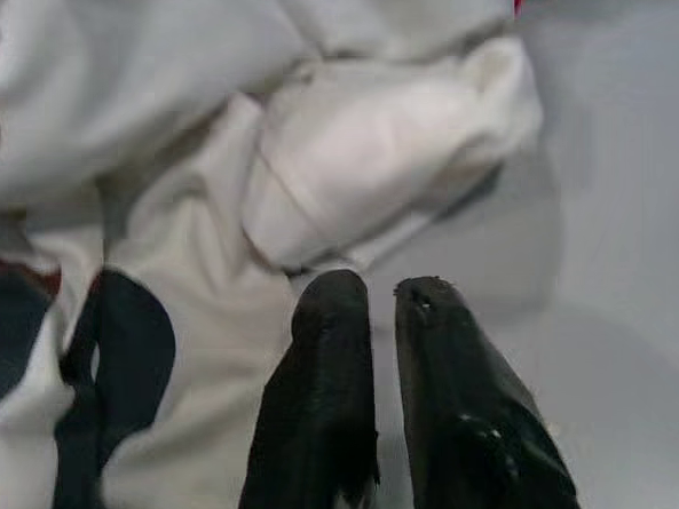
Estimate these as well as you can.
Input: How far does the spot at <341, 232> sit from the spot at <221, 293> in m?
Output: roughly 0.042 m
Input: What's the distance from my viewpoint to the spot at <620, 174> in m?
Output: roughly 0.157 m
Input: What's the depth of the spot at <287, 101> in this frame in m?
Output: roughly 0.156 m
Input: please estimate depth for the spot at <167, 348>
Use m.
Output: roughly 0.139 m
